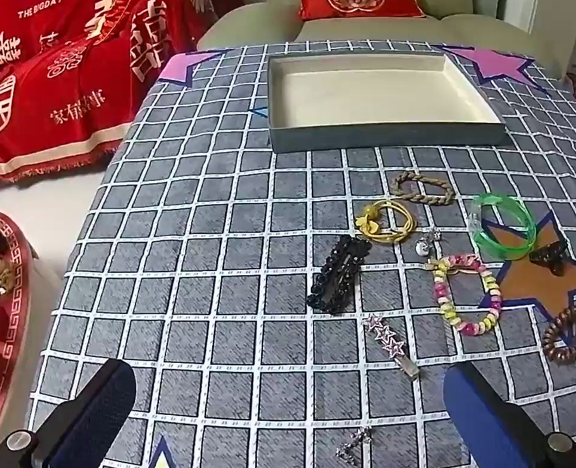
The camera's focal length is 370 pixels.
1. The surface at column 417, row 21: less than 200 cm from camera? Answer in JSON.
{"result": true}
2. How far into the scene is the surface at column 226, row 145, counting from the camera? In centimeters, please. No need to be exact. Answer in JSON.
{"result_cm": 44}
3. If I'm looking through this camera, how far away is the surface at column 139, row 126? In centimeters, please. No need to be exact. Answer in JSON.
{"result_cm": 50}
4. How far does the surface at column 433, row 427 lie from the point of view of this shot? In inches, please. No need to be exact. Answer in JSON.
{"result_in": 9}
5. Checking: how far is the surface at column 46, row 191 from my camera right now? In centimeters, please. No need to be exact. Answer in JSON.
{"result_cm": 134}
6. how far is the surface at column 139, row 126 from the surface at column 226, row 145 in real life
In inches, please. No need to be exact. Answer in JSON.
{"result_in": 6}
